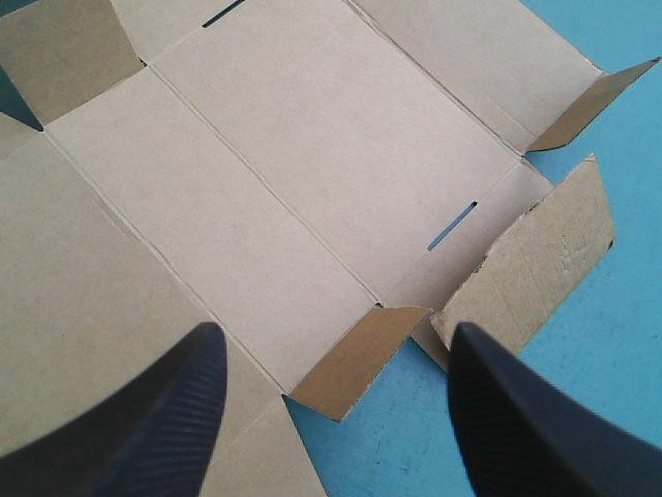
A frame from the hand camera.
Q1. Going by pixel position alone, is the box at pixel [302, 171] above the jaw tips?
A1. yes

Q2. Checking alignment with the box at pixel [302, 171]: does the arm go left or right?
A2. left

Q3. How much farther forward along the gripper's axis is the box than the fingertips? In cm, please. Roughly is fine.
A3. 31

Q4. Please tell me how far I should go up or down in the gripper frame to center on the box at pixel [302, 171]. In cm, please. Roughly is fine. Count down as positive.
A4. 4

